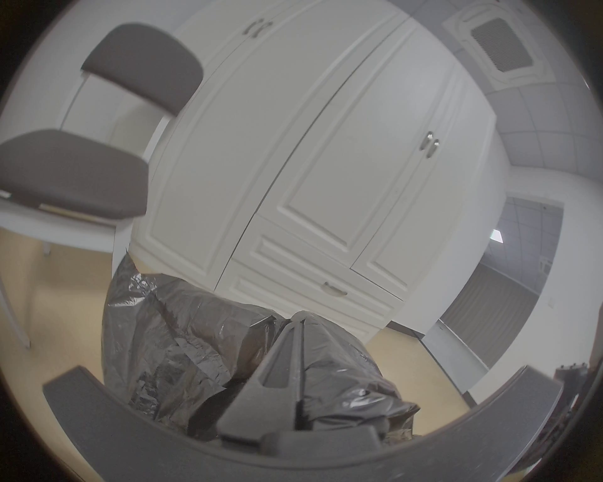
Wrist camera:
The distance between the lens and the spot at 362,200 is 0.532 m.
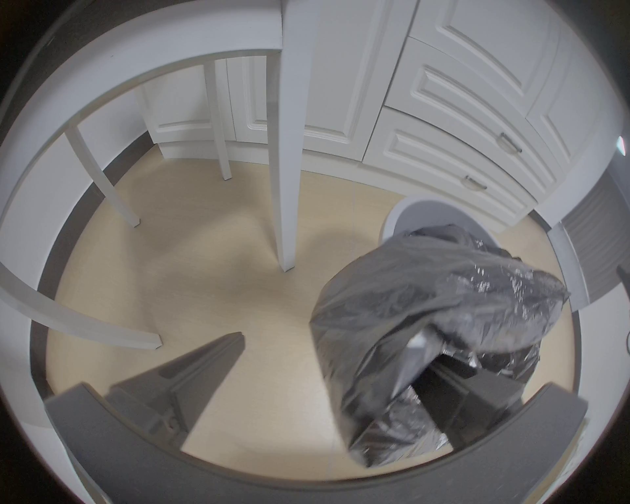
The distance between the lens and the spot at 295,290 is 0.347 m.
